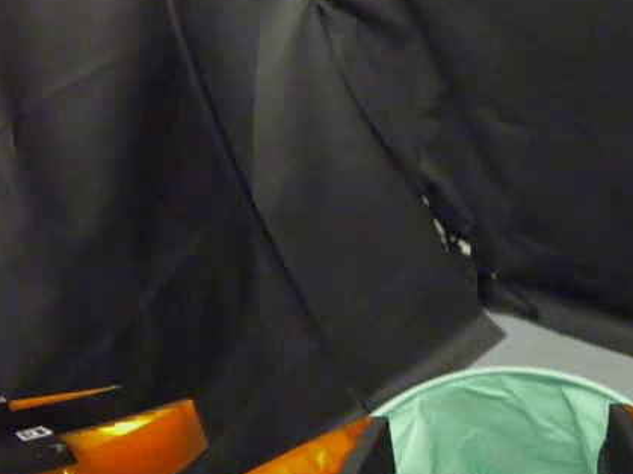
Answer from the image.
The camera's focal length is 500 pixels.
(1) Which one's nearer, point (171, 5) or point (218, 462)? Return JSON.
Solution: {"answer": "point (171, 5)"}
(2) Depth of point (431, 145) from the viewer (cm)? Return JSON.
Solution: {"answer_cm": 96.3}
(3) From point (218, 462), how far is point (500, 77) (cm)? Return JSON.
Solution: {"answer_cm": 110.3}
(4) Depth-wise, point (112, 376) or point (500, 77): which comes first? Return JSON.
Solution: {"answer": "point (500, 77)"}
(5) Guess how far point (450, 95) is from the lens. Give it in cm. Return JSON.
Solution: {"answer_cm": 85.6}
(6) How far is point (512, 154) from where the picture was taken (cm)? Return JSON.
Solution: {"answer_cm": 82.0}
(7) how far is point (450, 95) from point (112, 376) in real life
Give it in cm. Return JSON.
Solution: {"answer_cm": 91.2}
